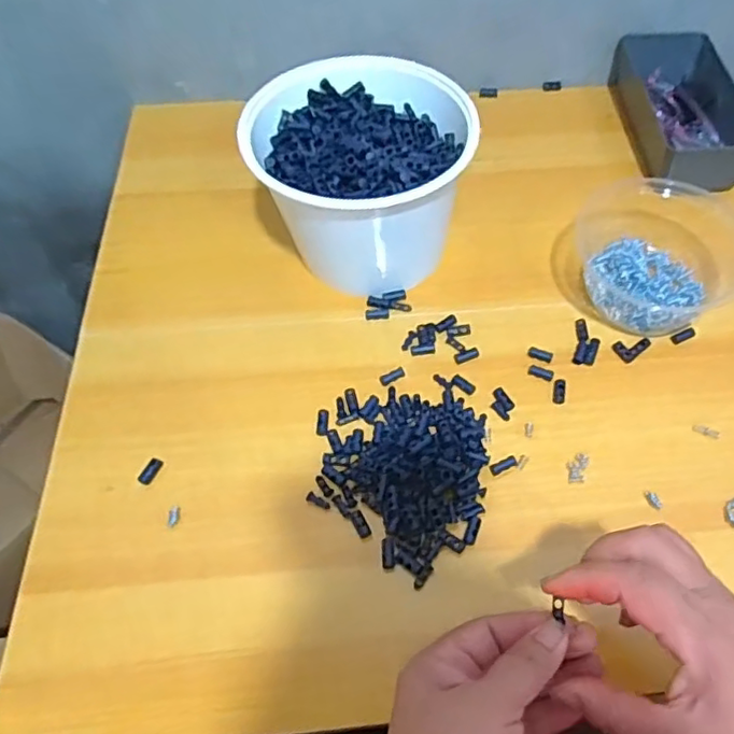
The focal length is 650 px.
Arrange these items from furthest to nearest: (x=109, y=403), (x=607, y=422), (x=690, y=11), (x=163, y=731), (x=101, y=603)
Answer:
1. (x=690, y=11)
2. (x=109, y=403)
3. (x=607, y=422)
4. (x=101, y=603)
5. (x=163, y=731)

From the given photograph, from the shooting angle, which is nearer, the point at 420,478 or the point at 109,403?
the point at 420,478

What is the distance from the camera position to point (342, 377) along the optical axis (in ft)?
1.613

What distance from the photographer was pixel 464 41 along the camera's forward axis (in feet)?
2.149

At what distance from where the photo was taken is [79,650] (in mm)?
385

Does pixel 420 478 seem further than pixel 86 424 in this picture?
No

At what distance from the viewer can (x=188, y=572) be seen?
1.359 ft

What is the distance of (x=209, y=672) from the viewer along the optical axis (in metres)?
0.378

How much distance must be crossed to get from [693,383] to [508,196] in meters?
0.240

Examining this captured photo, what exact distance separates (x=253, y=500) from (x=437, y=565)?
0.131 metres

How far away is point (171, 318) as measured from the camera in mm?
543

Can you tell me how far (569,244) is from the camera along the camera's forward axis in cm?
53.7

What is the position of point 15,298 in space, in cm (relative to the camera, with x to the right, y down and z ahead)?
(-44.6, -8.2, 92.5)

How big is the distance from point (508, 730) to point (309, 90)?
469mm

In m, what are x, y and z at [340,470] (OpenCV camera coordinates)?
(-0.016, 0.072, 0.444)

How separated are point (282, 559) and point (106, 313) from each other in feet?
0.841

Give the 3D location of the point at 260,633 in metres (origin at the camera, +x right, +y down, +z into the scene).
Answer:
(-0.062, 0.161, 0.389)

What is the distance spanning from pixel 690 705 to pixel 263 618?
0.811 ft

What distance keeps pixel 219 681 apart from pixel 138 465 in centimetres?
15.9

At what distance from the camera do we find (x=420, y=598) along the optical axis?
1.273ft

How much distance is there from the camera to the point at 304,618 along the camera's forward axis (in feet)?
1.281

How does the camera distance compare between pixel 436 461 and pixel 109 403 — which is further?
pixel 109 403

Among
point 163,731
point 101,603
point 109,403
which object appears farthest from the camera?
point 109,403
